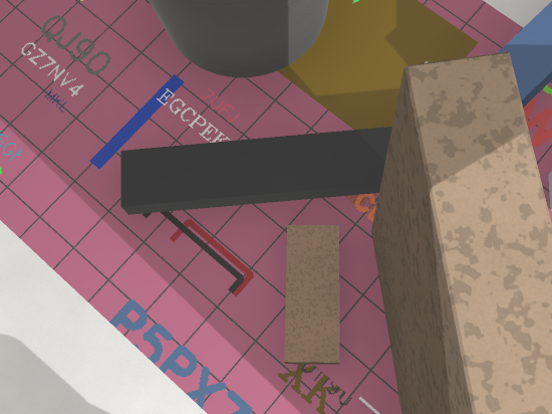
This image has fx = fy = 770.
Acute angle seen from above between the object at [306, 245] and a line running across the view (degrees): 89
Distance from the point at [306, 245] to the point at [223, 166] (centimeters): 6
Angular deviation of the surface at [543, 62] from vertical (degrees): 90
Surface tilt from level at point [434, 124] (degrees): 0
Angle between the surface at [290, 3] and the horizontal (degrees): 86
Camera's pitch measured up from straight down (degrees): 17
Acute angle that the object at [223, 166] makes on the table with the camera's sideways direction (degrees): 4
